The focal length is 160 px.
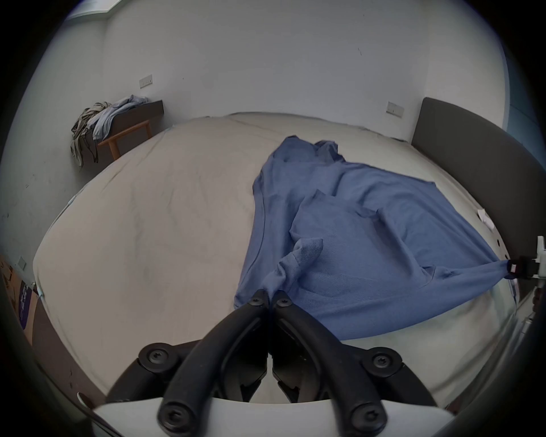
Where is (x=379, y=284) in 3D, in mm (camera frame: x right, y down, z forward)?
(137, 83, 168)

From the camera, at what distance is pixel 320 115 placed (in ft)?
3.45

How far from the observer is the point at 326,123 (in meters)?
0.94

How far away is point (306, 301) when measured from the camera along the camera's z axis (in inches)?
6.32

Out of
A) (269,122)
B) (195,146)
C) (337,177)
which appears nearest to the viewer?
(337,177)

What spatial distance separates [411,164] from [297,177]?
688 millimetres

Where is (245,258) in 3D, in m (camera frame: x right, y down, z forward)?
(-0.035, 0.050, 0.201)

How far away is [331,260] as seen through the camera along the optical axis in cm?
19.2

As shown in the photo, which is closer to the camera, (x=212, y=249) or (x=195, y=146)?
(x=212, y=249)

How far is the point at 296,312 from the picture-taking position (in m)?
0.08

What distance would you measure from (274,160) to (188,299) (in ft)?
1.13

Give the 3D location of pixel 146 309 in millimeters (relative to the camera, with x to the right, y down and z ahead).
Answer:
(-161, 114, 142)

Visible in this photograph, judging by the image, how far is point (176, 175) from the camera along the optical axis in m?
0.36

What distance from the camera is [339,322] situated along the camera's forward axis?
14.3 cm

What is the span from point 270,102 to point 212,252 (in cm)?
123.9

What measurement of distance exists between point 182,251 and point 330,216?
0.23 metres

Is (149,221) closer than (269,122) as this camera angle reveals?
Yes

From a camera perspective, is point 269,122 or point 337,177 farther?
point 269,122

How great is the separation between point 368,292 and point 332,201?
0.17 metres

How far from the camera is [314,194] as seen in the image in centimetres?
28.4

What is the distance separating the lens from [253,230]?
231 mm

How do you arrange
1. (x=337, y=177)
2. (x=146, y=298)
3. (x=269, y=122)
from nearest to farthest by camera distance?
(x=146, y=298) < (x=337, y=177) < (x=269, y=122)

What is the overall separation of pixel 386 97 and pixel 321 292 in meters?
1.50
